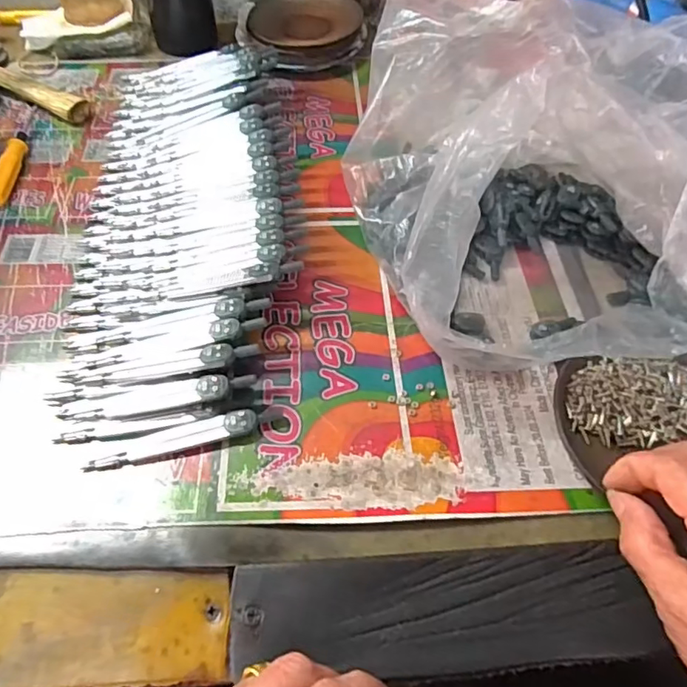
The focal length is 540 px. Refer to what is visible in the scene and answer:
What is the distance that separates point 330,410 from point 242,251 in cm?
11.8

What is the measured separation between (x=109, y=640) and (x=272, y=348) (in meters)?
0.17

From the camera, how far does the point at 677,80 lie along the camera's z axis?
404mm

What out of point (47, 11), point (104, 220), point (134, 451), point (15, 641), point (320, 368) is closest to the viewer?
point (15, 641)

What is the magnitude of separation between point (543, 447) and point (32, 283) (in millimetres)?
351

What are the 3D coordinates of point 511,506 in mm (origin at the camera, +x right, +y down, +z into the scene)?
(89, 87, 300)

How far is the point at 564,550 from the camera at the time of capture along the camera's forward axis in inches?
11.05

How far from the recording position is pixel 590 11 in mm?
394

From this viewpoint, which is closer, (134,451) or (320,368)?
(134,451)

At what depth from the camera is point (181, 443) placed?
1.005ft

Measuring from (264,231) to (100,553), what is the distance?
0.21 metres

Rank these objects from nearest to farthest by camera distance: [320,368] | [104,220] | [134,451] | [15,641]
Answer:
[15,641] < [134,451] < [320,368] < [104,220]

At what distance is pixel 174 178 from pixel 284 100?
155mm

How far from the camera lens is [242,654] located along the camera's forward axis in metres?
0.25

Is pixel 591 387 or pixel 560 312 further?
pixel 560 312

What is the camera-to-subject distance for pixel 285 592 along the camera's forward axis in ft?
0.88

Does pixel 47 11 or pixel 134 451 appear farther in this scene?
pixel 47 11

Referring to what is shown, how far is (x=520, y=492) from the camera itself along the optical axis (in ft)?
1.00

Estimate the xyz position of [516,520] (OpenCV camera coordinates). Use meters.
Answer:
(0.091, 0.094, 0.298)

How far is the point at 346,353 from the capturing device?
1.147 ft

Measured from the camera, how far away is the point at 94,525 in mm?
279

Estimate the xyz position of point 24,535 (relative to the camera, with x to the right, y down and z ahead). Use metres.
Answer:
(-0.164, 0.098, 0.276)

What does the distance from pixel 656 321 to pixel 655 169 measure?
9.3 centimetres
